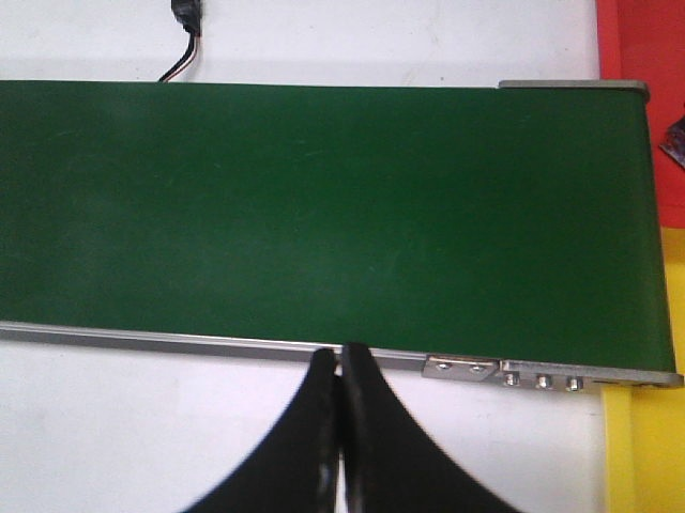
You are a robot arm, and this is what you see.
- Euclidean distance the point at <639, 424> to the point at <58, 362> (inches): 13.5
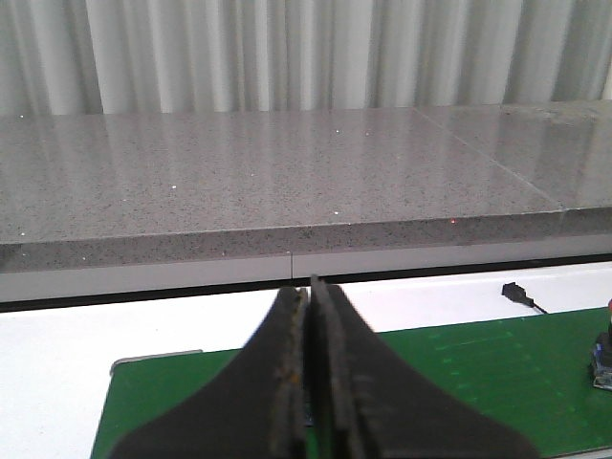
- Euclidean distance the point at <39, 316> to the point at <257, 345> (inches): 23.7
